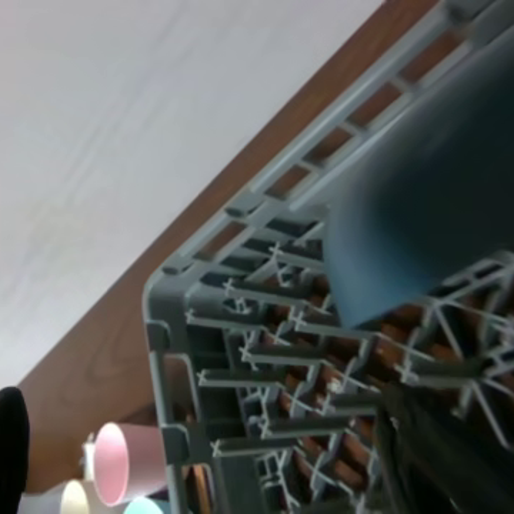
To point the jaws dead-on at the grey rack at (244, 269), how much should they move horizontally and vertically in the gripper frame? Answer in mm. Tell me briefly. Move the gripper 45 mm right and 121 mm down.
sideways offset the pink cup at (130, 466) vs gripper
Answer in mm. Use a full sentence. The lateral shift required before the jaws line up with the pink cup at (130, 466) is 62 mm left.
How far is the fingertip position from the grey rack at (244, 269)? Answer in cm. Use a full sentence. The grey rack at (244, 269) sits 34.5 cm from the gripper's fingertips.
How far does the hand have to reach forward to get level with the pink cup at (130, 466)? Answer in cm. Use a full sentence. The remaining forward travel before the fingers are even with the pink cup at (130, 466) is 24.5 cm.
